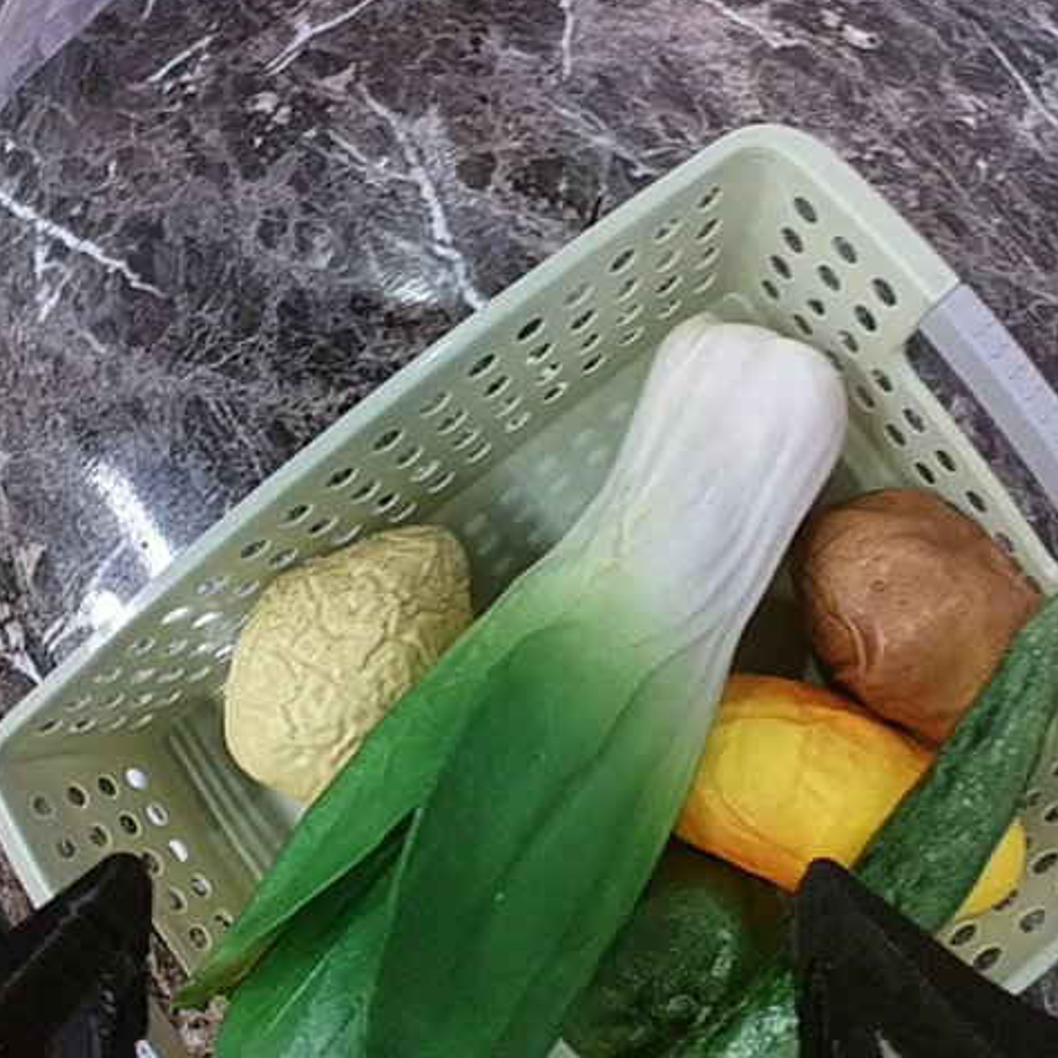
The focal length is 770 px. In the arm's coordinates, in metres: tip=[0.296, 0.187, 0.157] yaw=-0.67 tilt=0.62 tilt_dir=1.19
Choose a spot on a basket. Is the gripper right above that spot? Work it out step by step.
Basket: at (815, 233)
Going straight down, the gripper lands at: (522, 830)
Gap right in the picture ≈ 0.074 m
Gap up in the picture ≈ 0.135 m
Picture right, in the arm's axes = (cos(yaw), sin(yaw)) = (cos(-0.67), sin(-0.67)) = (0.784, -0.621)
Picture up, in the arm's axes = (-sin(yaw), cos(yaw)) = (0.621, 0.784)
Move = gap right × picture right + gap up × picture up = 0.074 × (0.784, -0.621) + 0.135 × (0.621, 0.784) = (0.142, 0.060) m
Target = tip + move = (0.296, 0.187) + (0.142, 0.060) = (0.438, 0.247) m
Length of the move = √(0.142² + 0.060²) = 0.154 m
Lined up (within 0.02 m)? 0.154 ≥ 0.02, so no
